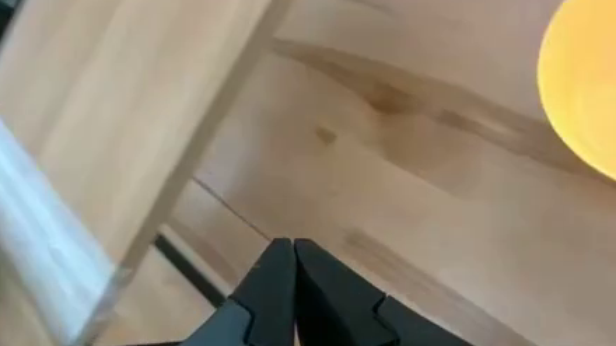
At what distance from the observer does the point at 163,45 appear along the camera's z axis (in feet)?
0.645

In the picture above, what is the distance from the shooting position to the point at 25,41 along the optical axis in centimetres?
26.0

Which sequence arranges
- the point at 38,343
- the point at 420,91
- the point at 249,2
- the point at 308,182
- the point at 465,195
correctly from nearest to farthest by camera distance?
the point at 249,2, the point at 465,195, the point at 420,91, the point at 308,182, the point at 38,343

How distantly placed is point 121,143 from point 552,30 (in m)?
0.197

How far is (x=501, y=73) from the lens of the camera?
27.2 centimetres

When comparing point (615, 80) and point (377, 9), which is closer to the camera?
point (615, 80)

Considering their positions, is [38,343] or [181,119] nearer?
[181,119]

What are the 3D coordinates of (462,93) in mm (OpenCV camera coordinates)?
(89, -47, 280)

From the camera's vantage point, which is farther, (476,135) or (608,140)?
(476,135)

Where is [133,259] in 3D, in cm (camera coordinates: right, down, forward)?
(-7.2, 3.6, 18.1)

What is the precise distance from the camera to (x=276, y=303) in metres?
0.072

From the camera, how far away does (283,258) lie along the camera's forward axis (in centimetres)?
9.3

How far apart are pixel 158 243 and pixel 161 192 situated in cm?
21.2

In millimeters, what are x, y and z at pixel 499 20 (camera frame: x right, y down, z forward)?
(110, -89, 281)

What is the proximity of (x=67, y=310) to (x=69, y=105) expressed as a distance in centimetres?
10.3

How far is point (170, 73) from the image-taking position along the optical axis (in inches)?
7.48

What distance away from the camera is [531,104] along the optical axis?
0.260m

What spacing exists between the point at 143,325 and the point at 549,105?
0.318 metres

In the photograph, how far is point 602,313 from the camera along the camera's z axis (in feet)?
0.730

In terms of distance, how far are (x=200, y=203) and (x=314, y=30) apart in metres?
0.159

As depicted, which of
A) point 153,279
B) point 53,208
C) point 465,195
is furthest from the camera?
point 153,279

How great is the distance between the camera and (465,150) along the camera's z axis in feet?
0.888

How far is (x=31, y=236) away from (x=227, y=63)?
13.3cm
